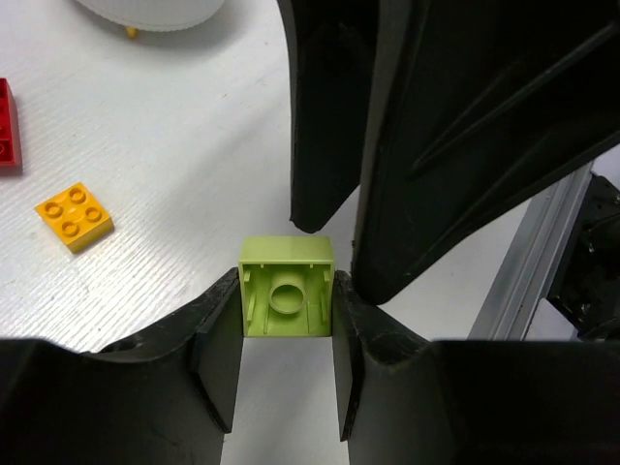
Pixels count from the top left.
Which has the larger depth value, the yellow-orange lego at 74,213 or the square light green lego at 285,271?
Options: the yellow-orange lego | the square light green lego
the yellow-orange lego
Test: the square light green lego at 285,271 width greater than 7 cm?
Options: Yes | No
No
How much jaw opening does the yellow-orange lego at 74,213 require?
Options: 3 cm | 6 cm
3 cm
